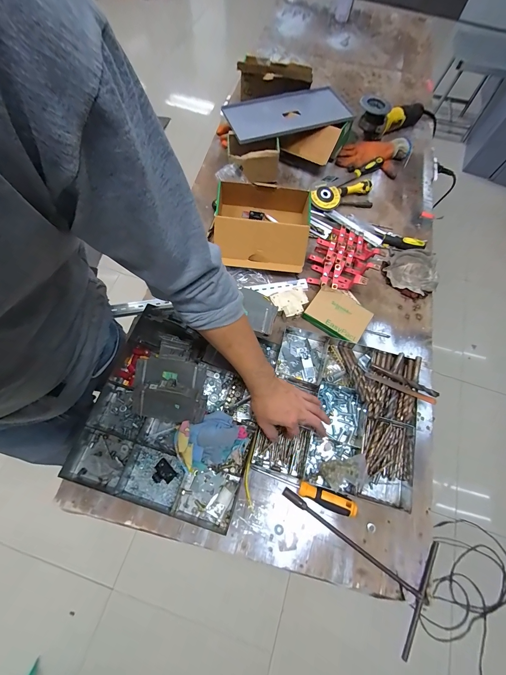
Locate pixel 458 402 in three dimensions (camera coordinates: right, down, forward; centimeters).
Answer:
(100.7, 31.9, 132.9)

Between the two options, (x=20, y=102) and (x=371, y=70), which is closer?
(x=20, y=102)

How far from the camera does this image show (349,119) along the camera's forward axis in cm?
74.8

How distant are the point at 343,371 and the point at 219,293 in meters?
0.364

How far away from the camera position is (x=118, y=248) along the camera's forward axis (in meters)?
0.243

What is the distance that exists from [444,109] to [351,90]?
1678mm

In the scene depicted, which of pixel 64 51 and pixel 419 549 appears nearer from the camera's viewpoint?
pixel 64 51

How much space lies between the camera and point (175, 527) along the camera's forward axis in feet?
1.599

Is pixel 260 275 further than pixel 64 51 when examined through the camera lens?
Yes

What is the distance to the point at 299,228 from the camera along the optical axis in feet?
2.141

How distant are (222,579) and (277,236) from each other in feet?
4.384

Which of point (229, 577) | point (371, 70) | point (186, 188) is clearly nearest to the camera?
point (186, 188)

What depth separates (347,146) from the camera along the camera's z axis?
0.837 m

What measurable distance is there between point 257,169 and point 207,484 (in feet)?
2.545

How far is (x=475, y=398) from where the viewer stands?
4.213 feet

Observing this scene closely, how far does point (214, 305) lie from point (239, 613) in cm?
126.4

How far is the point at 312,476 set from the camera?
0.529 metres

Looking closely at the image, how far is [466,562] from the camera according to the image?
1.027m

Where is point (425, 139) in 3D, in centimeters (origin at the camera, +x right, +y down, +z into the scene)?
(57.6, -66.2, 90.4)

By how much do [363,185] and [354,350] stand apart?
49.4 cm

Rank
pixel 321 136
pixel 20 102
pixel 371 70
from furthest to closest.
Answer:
pixel 371 70
pixel 321 136
pixel 20 102

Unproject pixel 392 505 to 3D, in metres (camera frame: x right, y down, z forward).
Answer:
(0.263, 0.315, 0.510)

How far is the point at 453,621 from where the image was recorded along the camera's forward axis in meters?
0.953
